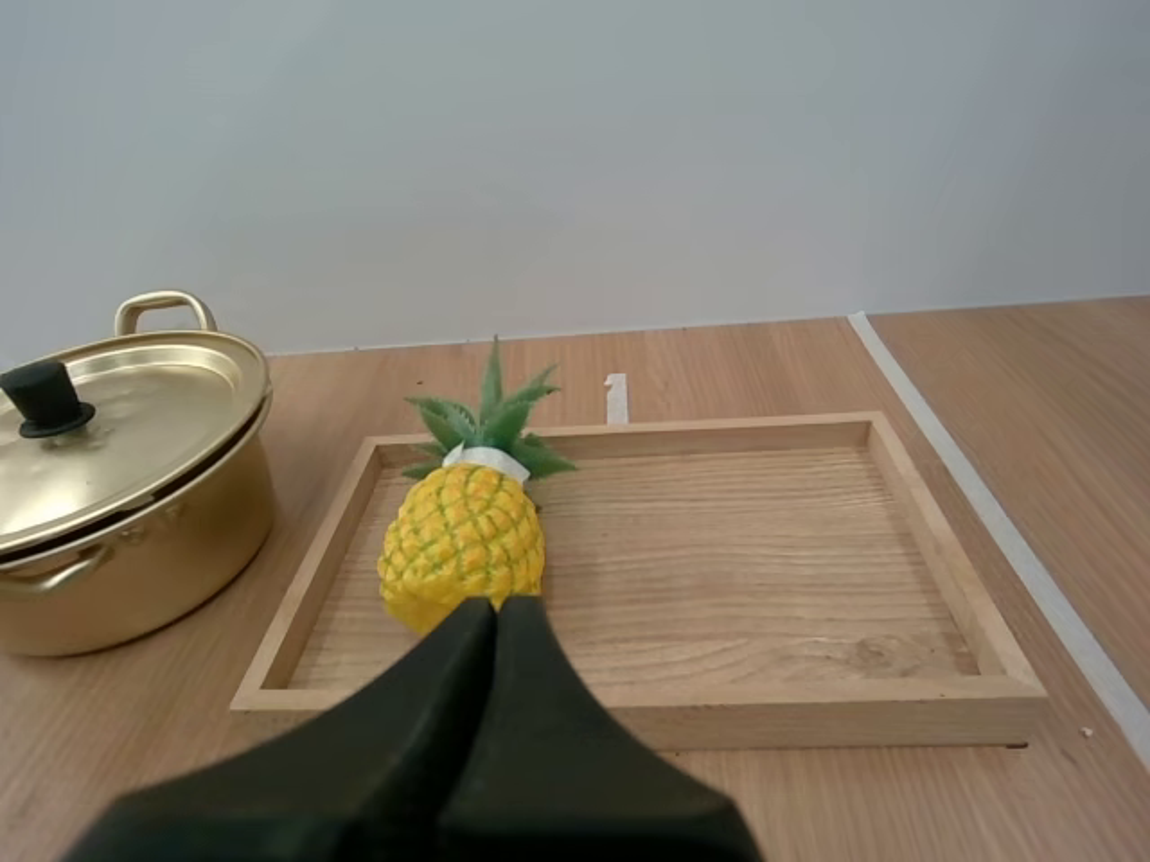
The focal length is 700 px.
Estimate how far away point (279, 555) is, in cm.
32.9
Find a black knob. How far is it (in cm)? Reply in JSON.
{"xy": [42, 390], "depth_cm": 28.0}
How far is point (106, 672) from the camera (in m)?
0.280
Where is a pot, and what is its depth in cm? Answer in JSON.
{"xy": [137, 503], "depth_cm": 25.3}
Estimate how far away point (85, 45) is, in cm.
39.2
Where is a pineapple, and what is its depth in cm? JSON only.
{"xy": [464, 537], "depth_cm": 23.4}
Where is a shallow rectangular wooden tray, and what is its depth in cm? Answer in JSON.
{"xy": [764, 584], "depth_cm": 27.8}
